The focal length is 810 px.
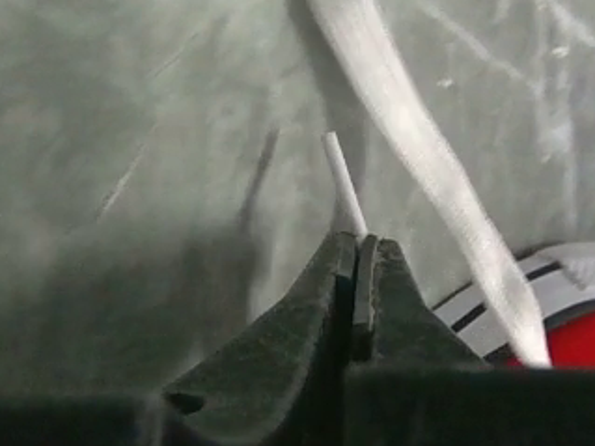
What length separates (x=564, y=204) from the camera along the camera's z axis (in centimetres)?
24.0

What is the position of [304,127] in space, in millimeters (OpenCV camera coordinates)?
(2, -18, 155)

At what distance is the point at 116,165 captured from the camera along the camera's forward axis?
13.2cm

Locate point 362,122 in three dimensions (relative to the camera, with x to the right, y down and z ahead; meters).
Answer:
(0.014, -0.021, 0.165)

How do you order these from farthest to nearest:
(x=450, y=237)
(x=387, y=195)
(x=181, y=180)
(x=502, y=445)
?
(x=450, y=237) > (x=387, y=195) > (x=181, y=180) > (x=502, y=445)

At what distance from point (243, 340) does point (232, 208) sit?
0.059m

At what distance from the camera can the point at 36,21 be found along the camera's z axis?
4.46 inches

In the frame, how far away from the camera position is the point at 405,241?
192 millimetres

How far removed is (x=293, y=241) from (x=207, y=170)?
0.030m

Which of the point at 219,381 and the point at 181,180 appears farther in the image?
the point at 181,180

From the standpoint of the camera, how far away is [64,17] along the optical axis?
0.116 meters

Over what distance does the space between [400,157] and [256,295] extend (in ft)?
0.141

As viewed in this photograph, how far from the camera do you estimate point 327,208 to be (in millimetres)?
169

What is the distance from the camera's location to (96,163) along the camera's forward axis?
0.130 m

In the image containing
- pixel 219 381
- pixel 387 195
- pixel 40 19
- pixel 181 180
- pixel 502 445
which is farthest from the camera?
pixel 387 195

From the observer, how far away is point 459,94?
182 millimetres

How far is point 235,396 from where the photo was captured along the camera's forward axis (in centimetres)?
7.8

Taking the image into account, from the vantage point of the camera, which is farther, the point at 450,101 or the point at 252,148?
the point at 450,101

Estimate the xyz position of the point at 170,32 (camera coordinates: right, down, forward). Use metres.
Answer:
(-0.019, -0.030, 0.127)

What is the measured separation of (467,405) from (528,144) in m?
0.189

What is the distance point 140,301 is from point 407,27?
0.074 m

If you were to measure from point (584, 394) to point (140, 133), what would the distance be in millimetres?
108

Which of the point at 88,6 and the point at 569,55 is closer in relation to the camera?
the point at 88,6
